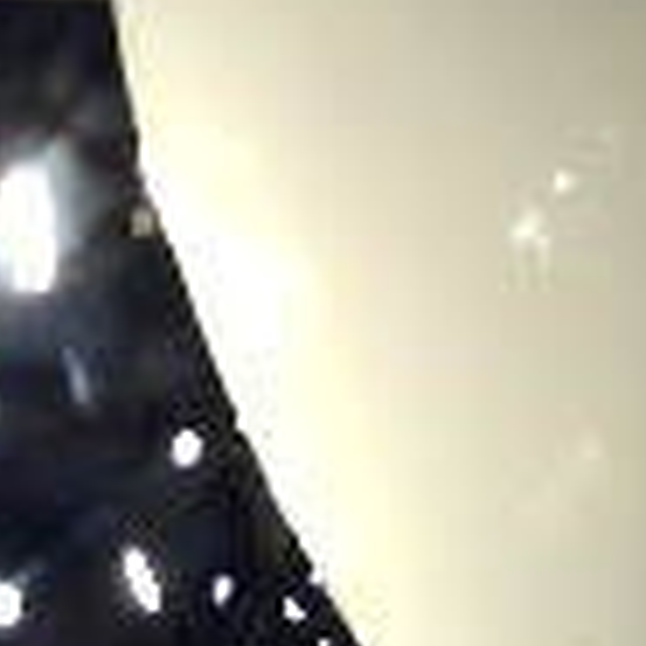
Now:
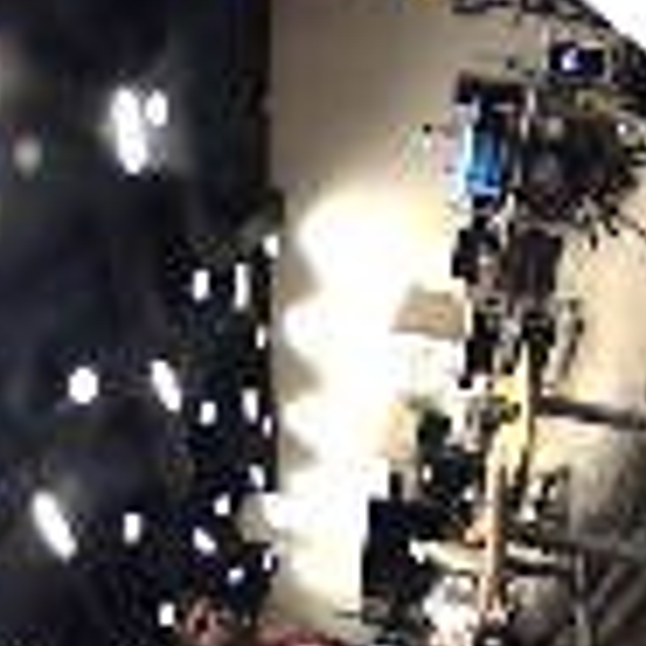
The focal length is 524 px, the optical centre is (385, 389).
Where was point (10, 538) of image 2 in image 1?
[88, 589]
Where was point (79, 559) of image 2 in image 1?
[163, 614]
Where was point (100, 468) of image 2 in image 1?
[193, 529]
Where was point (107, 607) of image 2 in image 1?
out of view
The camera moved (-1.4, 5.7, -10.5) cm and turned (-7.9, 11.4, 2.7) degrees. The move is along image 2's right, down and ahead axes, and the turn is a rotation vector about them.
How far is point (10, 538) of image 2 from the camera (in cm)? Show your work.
Same point in image 1: (88, 589)
Lens distortion: too large to triangulate
Depth ≈ 339.5 cm
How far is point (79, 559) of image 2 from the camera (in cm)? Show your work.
Same point in image 1: (163, 614)
Lens distortion: too large to triangulate
Depth ≈ 418.1 cm
